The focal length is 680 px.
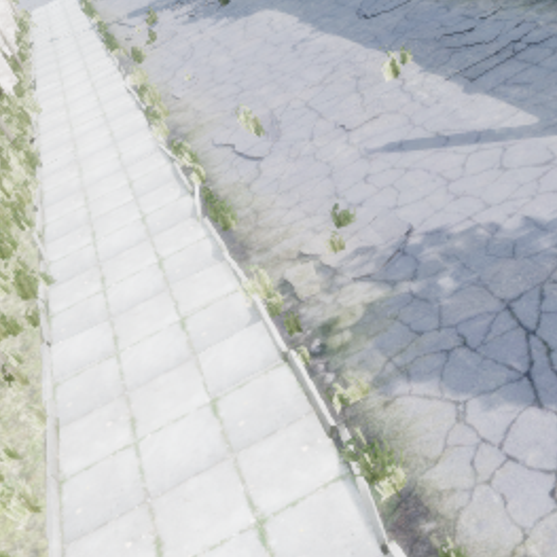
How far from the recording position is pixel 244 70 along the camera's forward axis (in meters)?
18.2

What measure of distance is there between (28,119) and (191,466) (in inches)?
696

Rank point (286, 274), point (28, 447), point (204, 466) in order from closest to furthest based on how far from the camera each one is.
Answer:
point (204, 466) → point (28, 447) → point (286, 274)

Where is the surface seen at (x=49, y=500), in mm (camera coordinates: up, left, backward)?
(-2479, 2507, -7394)

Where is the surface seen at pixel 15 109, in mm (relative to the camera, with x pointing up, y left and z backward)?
(5397, 8536, -23384)

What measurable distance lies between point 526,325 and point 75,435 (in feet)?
18.1

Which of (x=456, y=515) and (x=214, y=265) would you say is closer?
(x=456, y=515)

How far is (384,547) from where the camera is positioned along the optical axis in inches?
213

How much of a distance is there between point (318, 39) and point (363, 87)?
4.48m

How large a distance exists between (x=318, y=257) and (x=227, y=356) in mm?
2087

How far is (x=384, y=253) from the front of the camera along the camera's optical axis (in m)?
8.99

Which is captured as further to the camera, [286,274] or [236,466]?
[286,274]

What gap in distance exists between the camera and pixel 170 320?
974 centimetres

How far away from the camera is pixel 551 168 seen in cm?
920

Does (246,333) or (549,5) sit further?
(549,5)

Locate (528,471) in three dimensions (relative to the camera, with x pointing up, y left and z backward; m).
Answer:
(-1.67, -2.15, -5.58)

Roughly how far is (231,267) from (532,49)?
7.04 m

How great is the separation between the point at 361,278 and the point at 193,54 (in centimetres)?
1493

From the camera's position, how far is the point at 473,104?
11641mm

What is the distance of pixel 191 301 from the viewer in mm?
9858

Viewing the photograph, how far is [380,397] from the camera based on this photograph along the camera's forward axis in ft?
22.8

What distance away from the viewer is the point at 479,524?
535 cm

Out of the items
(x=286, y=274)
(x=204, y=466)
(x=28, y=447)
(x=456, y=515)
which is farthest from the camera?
(x=286, y=274)
